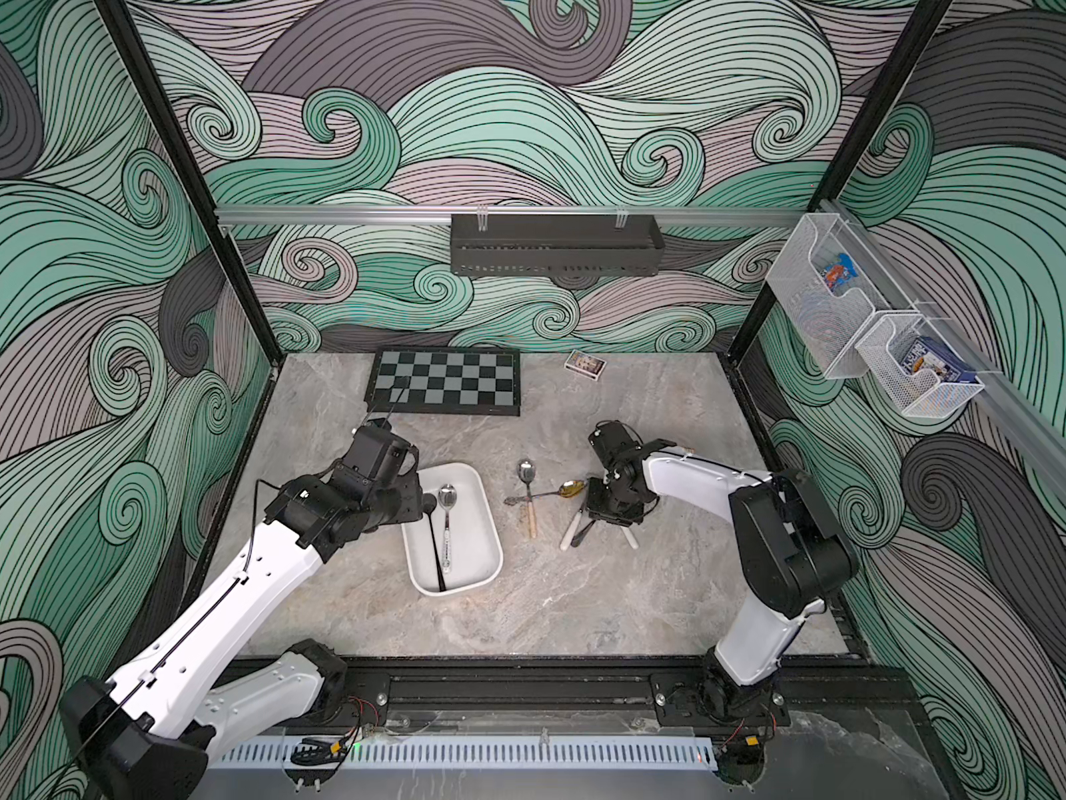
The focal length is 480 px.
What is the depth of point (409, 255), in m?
1.071
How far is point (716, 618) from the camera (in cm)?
83.2
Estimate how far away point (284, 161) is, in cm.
90.0
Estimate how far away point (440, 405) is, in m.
1.108
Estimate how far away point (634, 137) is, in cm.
88.1
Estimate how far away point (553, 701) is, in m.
0.762
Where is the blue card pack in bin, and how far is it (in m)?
(921, 352), 0.686 m
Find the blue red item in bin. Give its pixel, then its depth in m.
(837, 275), 0.851 m
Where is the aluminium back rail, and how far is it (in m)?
(512, 211), 0.954 m
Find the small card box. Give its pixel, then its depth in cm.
(591, 367), 119.9 cm
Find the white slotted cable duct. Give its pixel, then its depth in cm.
(341, 752), 71.8 cm
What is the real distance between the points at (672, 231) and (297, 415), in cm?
92.5
